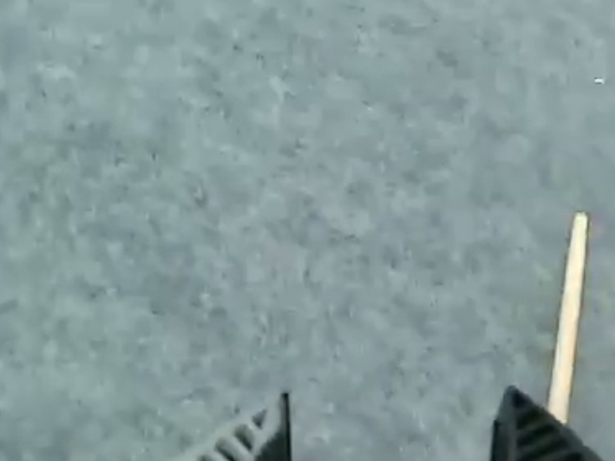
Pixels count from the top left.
- the stick @ (569, 313) camera range: 20.3 cm.
- the surface at (206, 71) camera range: 23.9 cm.
- the surface at (104, 78) camera range: 23.5 cm.
- the surface at (226, 287) camera range: 20.1 cm.
- the surface at (520, 32) camera range: 25.8 cm.
- the surface at (229, 335) camera range: 19.4 cm.
- the surface at (538, 203) depth value: 22.2 cm.
